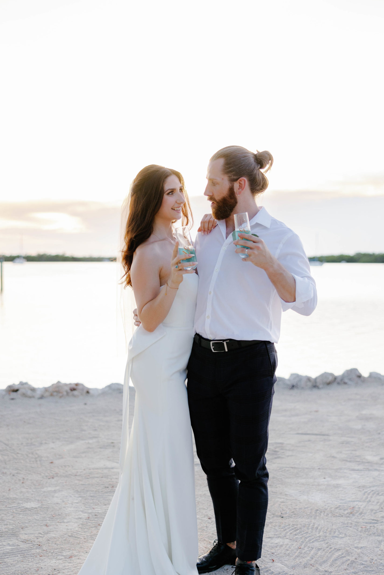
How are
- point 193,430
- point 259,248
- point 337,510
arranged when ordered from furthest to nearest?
point 337,510 > point 193,430 > point 259,248

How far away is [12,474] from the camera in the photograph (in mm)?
4181

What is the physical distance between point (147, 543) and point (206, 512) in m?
1.11

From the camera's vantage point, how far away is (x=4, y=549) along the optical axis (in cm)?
306

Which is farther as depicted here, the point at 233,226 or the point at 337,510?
the point at 337,510

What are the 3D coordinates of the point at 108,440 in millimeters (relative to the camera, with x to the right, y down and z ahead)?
(-771, 1420, 4997)

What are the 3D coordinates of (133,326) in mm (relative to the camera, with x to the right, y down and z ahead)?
(-335, 225, 3120)

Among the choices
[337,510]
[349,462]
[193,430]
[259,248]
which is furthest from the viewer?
[349,462]

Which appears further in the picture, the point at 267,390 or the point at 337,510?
the point at 337,510

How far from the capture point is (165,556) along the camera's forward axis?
2479 millimetres

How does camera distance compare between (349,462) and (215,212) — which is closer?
(215,212)

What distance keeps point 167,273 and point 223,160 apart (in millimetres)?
624

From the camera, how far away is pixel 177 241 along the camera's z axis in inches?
93.7

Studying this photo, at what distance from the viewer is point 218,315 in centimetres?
261

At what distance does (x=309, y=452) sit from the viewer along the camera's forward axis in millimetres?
4670

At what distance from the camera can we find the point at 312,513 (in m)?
3.49

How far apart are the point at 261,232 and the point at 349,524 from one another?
1989 millimetres

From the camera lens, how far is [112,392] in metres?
6.80

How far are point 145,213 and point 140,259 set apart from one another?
268mm

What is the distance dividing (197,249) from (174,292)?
1.45ft

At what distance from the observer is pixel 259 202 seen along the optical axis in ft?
9.57

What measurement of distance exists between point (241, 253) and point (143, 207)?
666 mm

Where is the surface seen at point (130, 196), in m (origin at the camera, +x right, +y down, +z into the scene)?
(-0.32, -0.48, 2.86)
